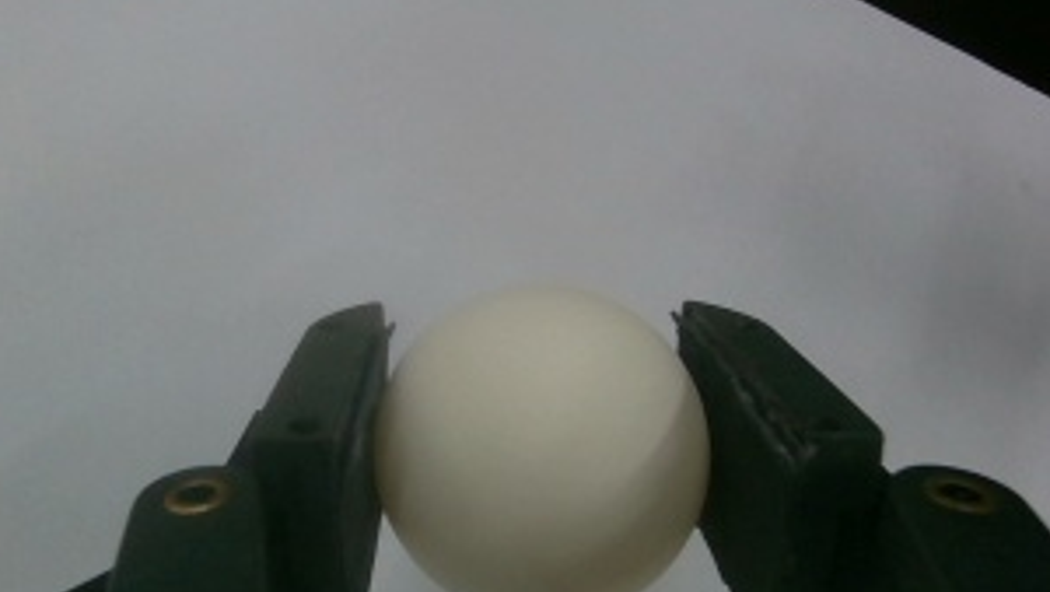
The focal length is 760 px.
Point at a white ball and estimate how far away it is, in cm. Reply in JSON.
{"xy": [544, 450], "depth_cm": 6.8}
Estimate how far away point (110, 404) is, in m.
0.17
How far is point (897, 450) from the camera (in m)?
0.21
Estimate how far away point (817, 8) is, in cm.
35.7
